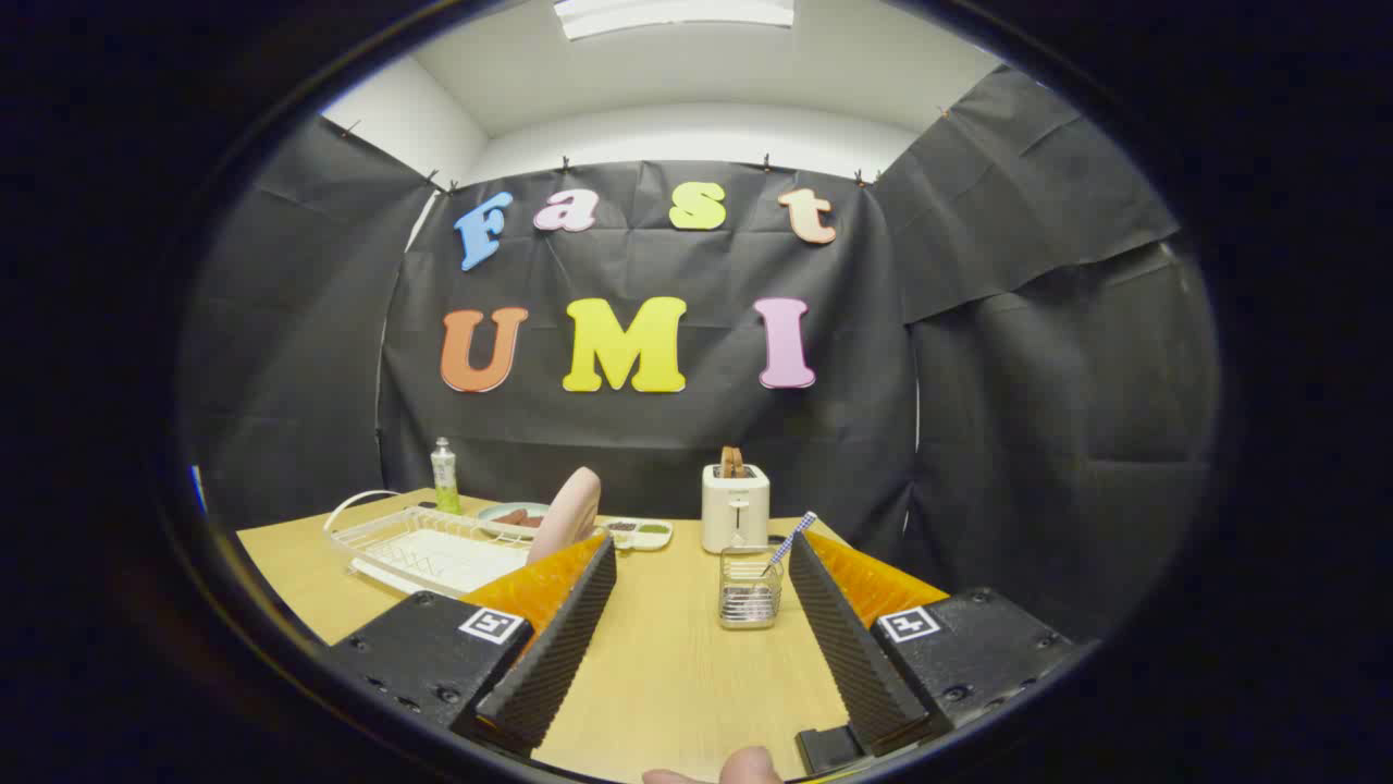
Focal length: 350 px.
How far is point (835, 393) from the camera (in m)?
1.005
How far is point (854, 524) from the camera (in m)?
0.945
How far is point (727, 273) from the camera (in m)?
1.020
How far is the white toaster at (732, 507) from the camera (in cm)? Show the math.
Real size ≈ 12.0 cm
Edge pixels: (702, 507), (768, 507)
Size in the image = 768 - 702 = 66 px
Depth = focal length * real size / size in the image = 350 * 12.0 / 66 = 63.6 cm
